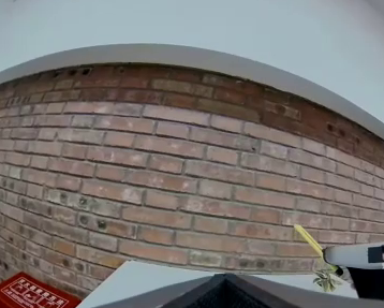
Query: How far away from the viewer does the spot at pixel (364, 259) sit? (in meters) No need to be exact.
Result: I'd estimate 0.09 m.
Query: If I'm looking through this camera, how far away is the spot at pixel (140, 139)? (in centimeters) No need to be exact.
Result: About 56 cm from the camera.
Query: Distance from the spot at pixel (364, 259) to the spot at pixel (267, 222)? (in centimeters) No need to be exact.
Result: Around 40 cm, point to point.
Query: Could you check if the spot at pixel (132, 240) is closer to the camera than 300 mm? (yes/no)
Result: No.
